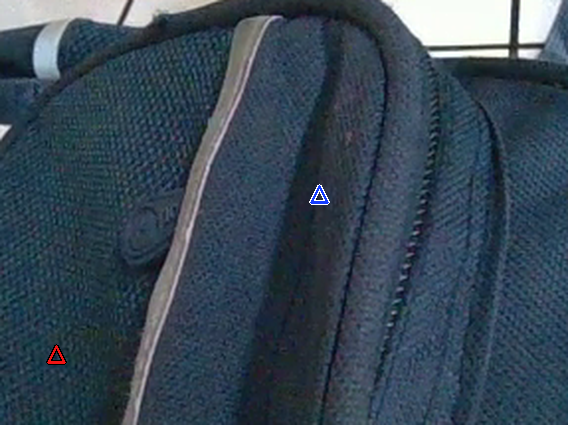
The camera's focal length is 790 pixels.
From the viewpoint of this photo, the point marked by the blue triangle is 11.1 centimetres away.
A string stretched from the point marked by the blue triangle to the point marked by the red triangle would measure 6.1 centimetres.
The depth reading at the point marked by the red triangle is 14.0 centimetres.
